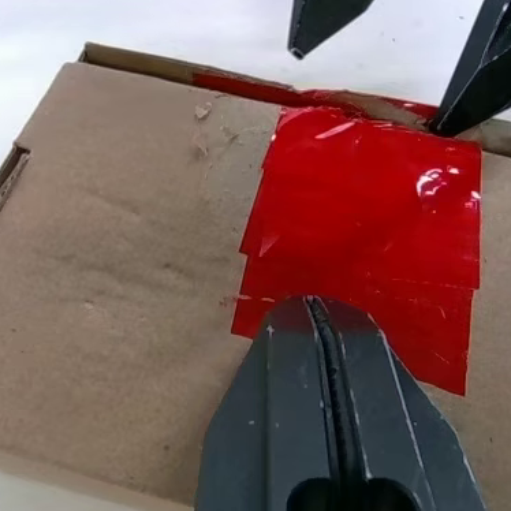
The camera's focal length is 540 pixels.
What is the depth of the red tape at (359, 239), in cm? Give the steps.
Real size: about 4.9 cm
Edges: (252, 211), (480, 272)
Apparent size = sqrt((480 - 252)^2 + (272 - 211)^2) = 236 px
Depth = focal length * real size / apparent size = 540 * 4.9 / 236 = 11.2 cm
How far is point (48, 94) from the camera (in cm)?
13.1
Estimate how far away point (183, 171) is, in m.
0.121
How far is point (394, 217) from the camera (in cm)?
11.7
